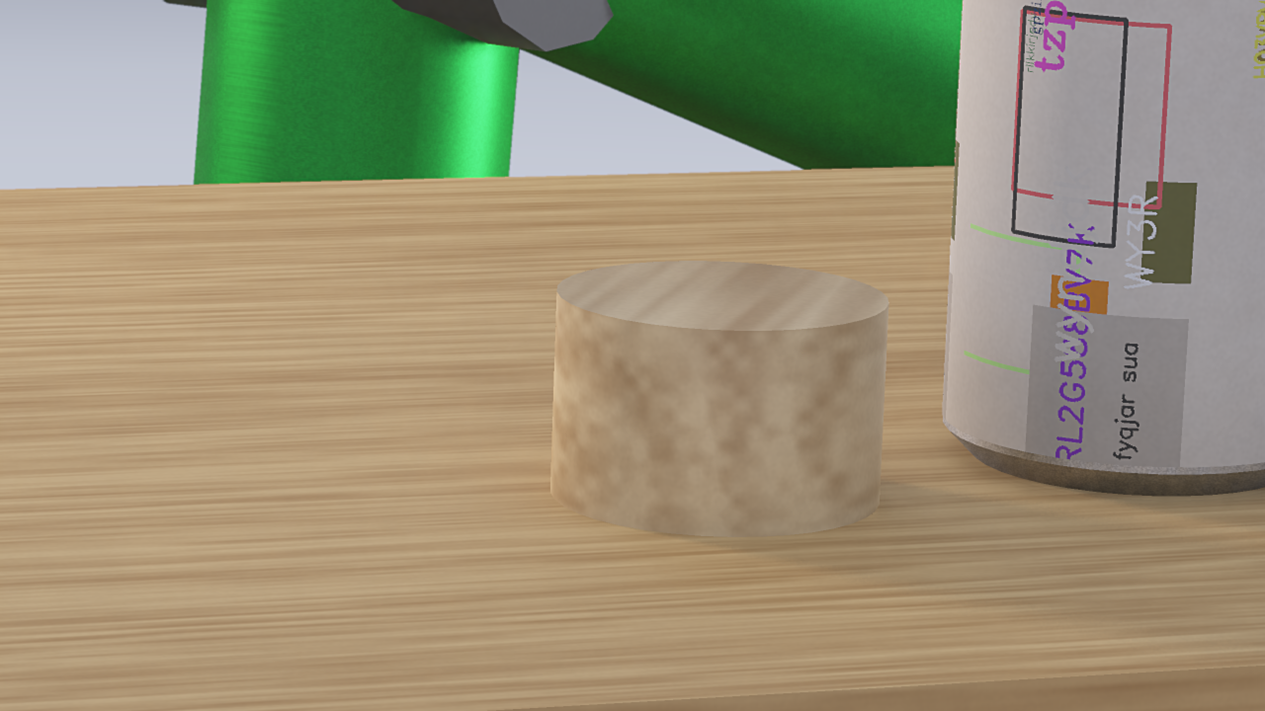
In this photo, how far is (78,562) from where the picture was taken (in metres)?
0.607

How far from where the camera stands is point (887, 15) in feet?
3.303

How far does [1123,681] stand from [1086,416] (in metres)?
0.084

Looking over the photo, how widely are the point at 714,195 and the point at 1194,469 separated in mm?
215

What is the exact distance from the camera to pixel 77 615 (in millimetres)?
583

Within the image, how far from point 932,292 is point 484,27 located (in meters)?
0.199

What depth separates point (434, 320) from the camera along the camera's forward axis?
74.9 centimetres

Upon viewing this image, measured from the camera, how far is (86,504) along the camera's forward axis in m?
0.634

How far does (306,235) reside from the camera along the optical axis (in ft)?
2.654

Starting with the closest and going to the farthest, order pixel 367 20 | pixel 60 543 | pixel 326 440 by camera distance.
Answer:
pixel 60 543 → pixel 326 440 → pixel 367 20

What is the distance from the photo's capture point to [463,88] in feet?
3.182

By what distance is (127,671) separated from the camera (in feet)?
1.842

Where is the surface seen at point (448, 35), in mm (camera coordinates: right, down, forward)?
(-36, -63, 966)

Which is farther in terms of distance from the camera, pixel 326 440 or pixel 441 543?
pixel 326 440

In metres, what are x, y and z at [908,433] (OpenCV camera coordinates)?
(0.038, 0.011, 0.689)

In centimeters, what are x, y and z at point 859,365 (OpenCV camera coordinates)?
(2.9, 0.1, 63.4)

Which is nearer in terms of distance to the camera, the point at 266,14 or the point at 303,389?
the point at 303,389

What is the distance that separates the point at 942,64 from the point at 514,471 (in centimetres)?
37.1

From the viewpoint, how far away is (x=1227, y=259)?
0.648m

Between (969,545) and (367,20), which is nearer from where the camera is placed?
(969,545)

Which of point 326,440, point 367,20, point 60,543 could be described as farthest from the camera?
point 367,20

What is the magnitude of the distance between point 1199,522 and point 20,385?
17.0cm

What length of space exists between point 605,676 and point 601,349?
0.075 metres
